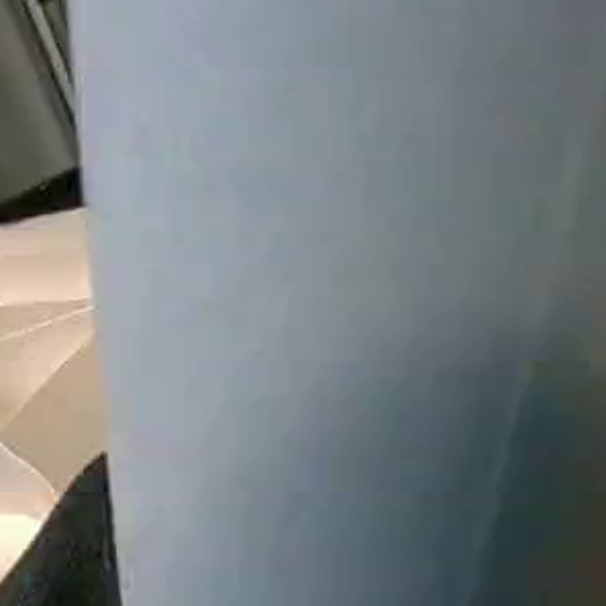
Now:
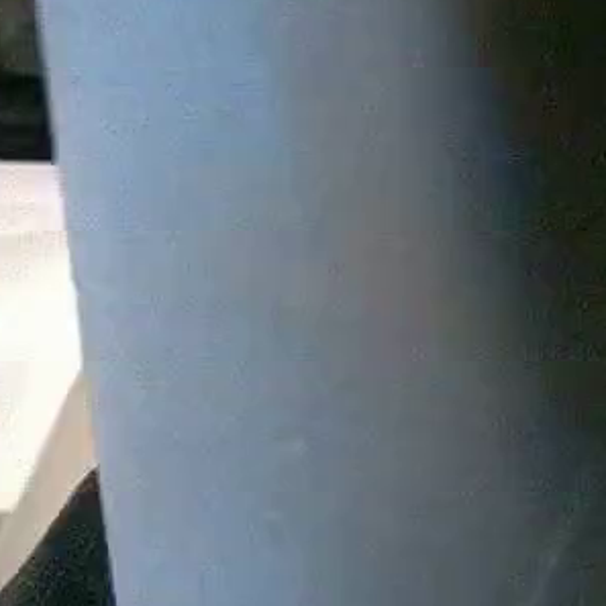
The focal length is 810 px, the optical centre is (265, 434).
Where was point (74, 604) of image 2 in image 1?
on the gripper
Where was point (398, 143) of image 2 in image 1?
out of view
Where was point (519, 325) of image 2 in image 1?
out of view
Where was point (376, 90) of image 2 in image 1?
out of view
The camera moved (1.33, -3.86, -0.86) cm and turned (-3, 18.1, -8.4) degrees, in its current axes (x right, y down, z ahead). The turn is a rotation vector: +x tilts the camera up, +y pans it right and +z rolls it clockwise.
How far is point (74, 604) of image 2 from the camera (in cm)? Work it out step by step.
Match in image 1: it moves with the camera, so can't triangulate
Depth by eye: about 7.2 cm
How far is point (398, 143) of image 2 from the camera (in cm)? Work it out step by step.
Match in image 1: out of view, so can't triangulate
Depth by eye: about 4.0 cm
